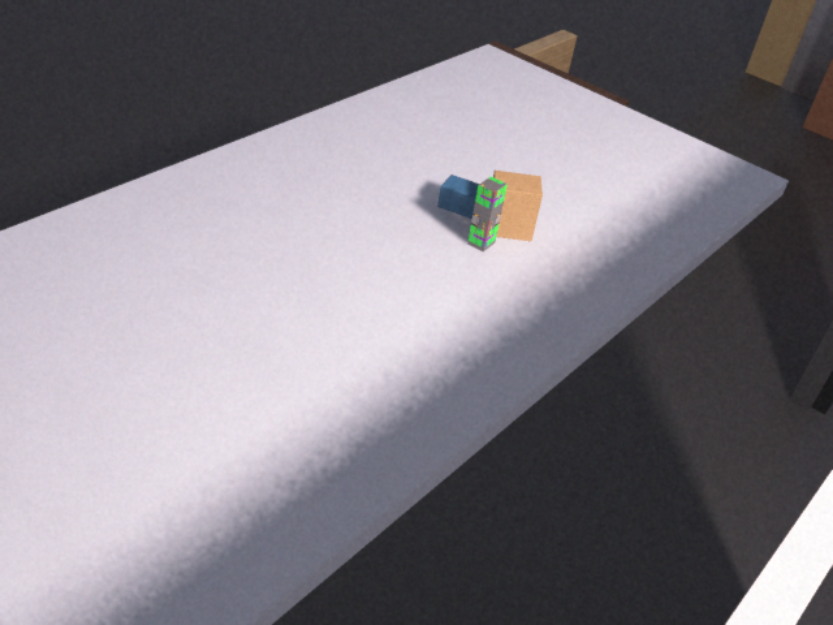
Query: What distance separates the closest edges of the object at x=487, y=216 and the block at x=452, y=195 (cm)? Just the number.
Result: 3.8
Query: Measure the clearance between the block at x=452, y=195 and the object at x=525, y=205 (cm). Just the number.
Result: 1.3
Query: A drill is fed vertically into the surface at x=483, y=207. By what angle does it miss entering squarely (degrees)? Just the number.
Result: 90
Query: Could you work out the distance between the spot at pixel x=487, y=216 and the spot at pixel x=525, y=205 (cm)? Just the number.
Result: 6.2
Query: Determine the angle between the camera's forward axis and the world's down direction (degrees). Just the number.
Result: 50
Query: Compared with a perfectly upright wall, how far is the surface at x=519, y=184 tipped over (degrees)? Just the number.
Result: 90
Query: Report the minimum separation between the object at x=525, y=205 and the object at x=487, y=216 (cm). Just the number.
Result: 0.5
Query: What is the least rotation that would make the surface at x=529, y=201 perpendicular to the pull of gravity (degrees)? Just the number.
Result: 89
